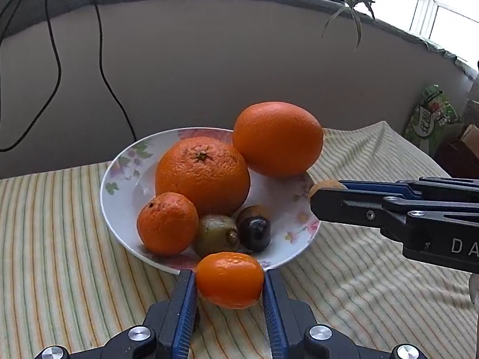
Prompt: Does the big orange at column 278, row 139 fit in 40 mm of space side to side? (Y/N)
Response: N.

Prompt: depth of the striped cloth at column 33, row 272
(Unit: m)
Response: Approximately 0.180 m.

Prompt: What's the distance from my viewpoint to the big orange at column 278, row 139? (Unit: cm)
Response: Approximately 22.1 cm.

